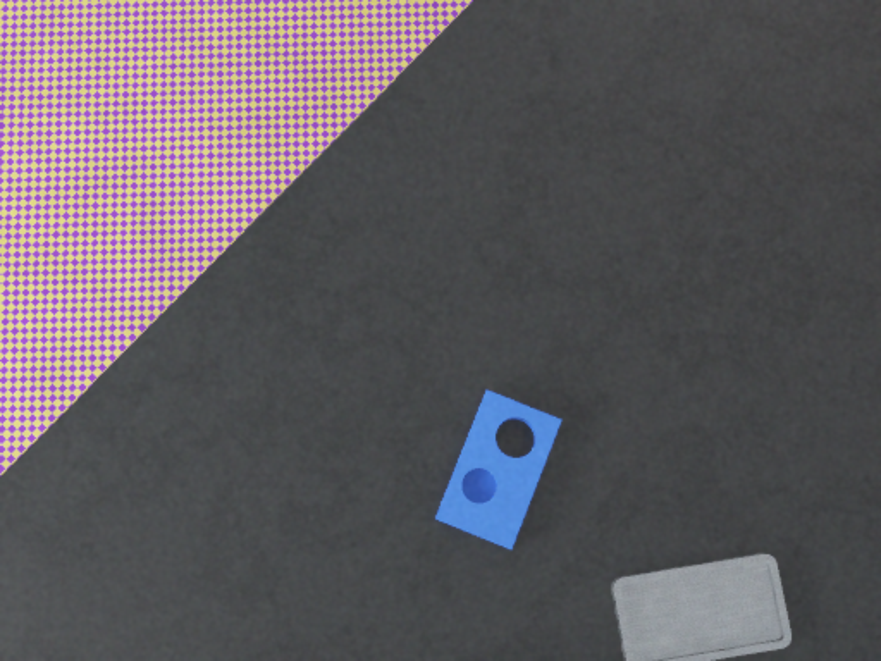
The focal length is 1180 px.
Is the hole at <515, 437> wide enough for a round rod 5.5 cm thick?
No.
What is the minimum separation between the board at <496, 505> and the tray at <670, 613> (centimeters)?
7.7 cm.
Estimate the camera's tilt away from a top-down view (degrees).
9 deg.
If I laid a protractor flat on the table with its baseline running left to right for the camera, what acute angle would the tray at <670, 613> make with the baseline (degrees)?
9 deg.
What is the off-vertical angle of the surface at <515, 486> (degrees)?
90 deg.
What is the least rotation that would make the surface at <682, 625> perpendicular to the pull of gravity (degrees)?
0 deg.
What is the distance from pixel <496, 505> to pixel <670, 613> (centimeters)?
14.6 cm.
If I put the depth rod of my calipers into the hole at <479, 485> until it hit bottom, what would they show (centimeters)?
1.0 cm.
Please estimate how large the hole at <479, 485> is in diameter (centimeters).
2.5 cm.
